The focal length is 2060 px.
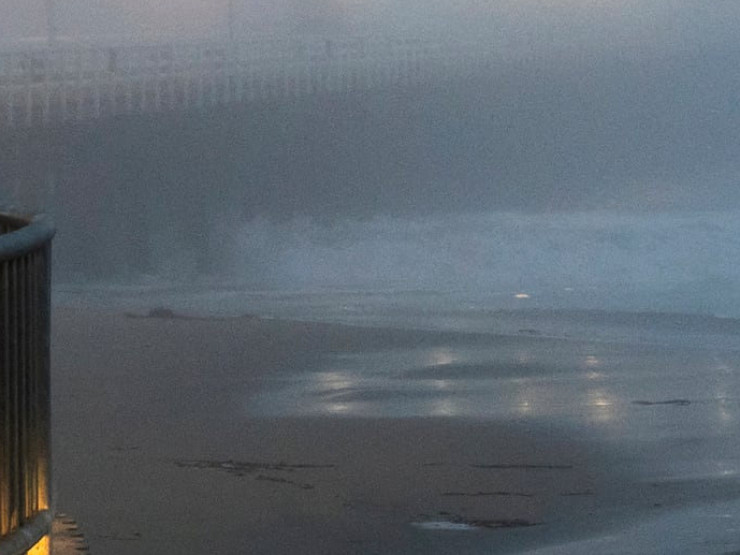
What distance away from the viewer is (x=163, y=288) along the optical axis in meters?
36.1

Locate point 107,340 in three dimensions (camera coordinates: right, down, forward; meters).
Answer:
(-2.90, 0.70, 22.82)

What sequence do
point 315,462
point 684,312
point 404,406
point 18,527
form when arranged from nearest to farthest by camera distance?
point 18,527
point 315,462
point 404,406
point 684,312

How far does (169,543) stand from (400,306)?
60.8 ft

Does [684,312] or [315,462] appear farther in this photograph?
[684,312]

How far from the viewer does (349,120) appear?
64.7m

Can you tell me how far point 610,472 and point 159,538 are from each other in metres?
4.03

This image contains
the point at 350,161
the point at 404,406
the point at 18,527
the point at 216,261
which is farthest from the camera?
the point at 350,161

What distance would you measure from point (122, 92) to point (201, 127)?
17.6 feet

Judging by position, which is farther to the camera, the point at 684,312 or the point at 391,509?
the point at 684,312

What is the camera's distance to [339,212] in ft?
200

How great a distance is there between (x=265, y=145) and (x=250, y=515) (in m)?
43.8

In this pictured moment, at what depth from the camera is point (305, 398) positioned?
61.5ft

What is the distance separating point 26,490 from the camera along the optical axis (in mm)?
5103

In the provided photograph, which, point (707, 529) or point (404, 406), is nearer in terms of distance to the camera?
point (707, 529)

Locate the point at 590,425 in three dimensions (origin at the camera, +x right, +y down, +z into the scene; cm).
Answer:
(183, 124, 1711)

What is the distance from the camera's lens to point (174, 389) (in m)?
19.2

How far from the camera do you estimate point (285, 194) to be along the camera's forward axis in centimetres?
5699

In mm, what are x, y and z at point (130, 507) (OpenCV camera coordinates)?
(-1515, 1455, 13031)

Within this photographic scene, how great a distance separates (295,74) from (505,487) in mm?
44850

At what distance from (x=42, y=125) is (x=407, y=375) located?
20874mm

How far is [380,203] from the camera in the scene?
65014 mm

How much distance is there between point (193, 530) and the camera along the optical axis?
1237 cm
